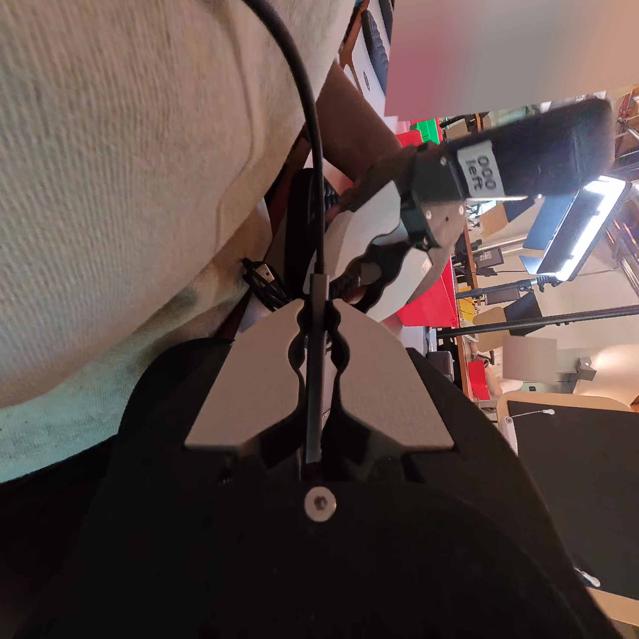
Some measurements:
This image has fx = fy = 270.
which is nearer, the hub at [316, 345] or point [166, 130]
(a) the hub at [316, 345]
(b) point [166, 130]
b
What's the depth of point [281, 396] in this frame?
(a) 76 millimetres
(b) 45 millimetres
a
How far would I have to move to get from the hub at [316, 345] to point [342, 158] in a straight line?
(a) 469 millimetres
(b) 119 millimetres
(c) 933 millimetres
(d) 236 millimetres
d
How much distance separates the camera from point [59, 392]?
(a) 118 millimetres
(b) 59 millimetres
a
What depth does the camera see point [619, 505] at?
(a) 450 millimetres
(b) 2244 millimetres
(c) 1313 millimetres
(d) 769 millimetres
a
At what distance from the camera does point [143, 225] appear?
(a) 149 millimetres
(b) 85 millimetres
b
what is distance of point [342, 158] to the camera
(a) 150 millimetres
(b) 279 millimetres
b
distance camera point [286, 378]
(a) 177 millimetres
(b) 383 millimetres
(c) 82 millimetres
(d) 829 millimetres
c
